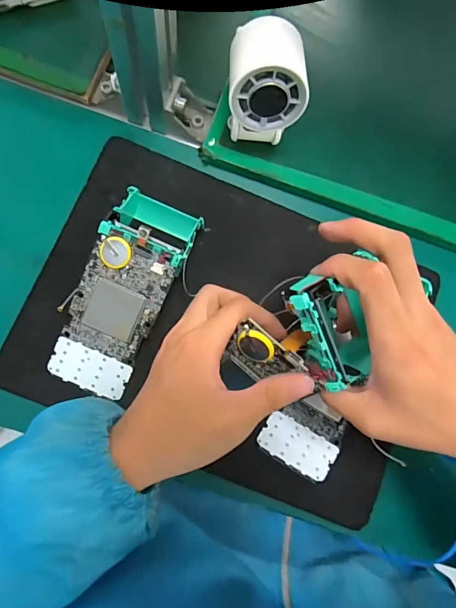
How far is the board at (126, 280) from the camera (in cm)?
32.8
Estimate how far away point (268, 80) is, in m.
0.30
